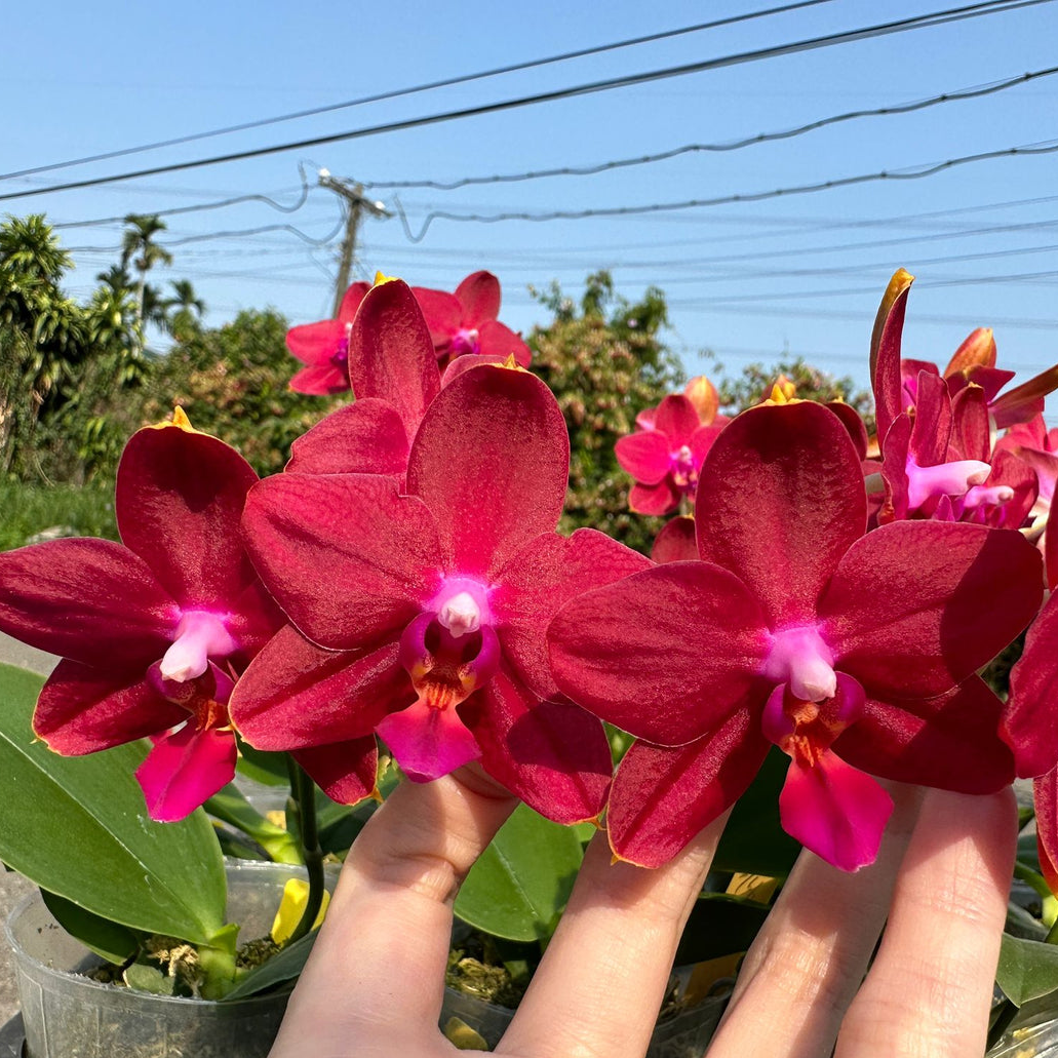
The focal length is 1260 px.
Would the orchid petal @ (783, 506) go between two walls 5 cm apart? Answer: yes
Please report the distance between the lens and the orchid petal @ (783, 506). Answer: 16.5 cm
